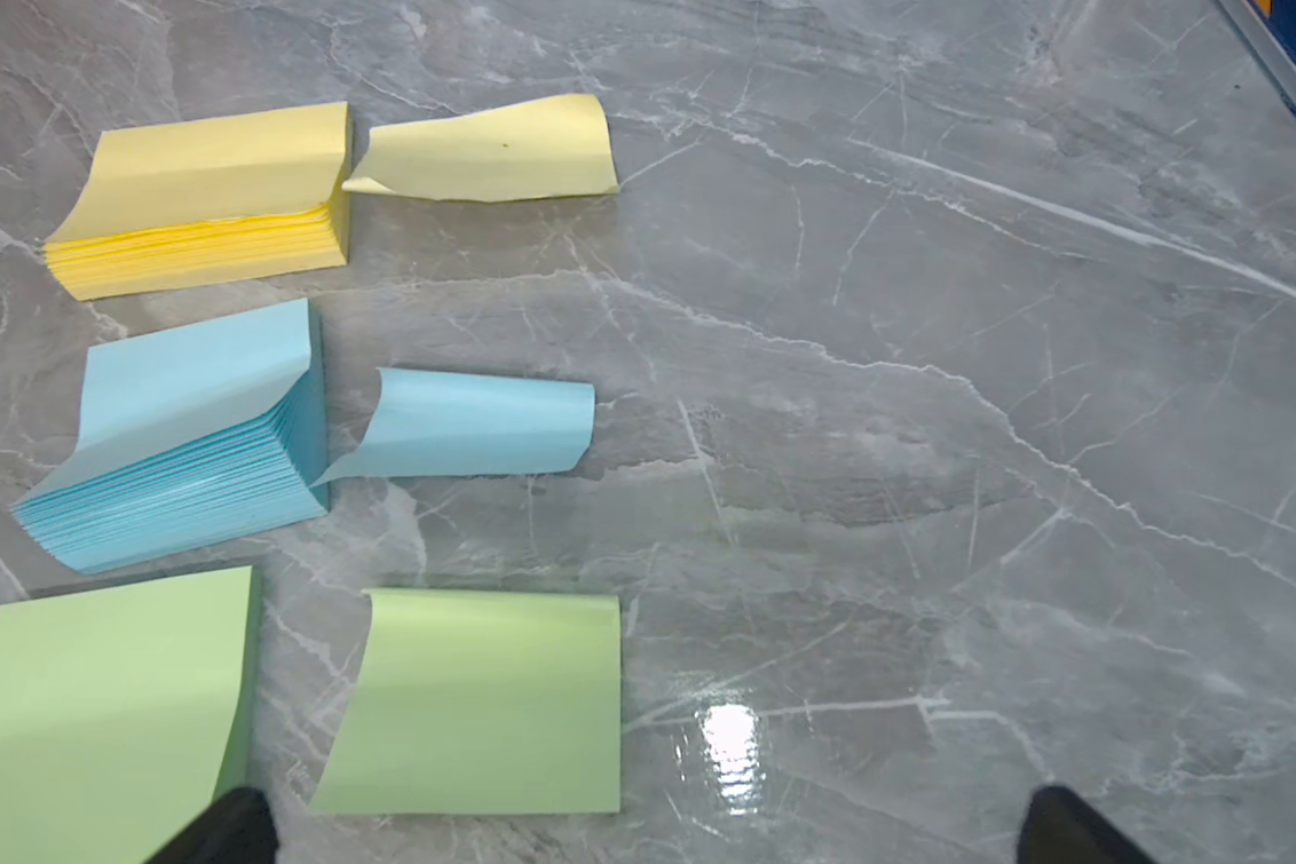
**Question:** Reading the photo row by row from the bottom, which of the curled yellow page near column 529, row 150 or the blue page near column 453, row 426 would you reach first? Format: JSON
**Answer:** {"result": "the blue page"}

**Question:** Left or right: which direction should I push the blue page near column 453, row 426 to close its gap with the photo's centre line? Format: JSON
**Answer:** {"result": "right"}

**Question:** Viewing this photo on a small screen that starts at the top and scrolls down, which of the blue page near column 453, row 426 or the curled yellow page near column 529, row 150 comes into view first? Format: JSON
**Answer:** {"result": "the curled yellow page"}

